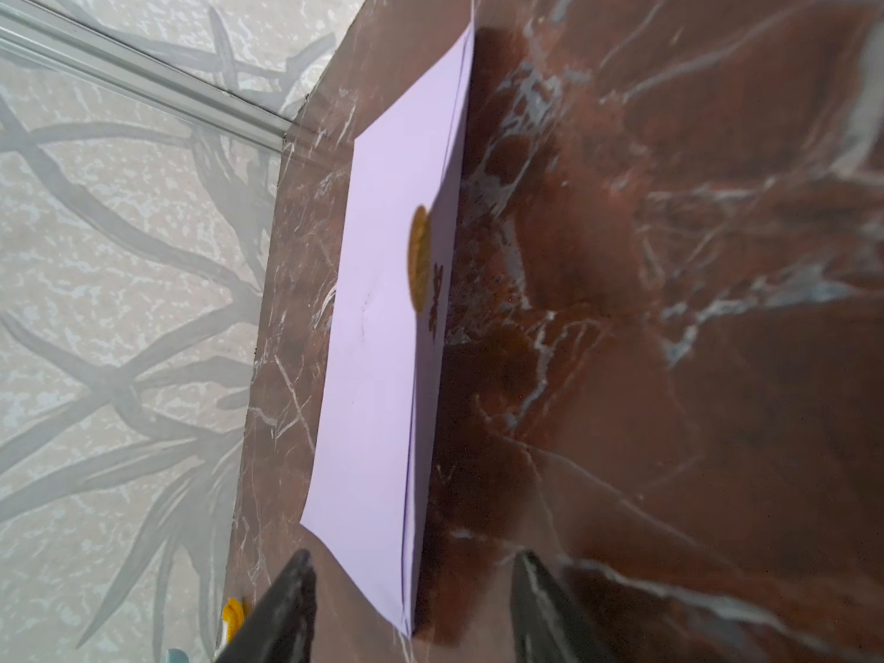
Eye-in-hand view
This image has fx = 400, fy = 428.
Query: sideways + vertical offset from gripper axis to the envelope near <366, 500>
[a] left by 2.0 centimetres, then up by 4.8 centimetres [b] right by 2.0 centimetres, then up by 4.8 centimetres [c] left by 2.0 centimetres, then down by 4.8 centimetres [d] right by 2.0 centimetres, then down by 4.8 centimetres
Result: [c]
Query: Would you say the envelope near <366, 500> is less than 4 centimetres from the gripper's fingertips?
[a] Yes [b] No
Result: [b]
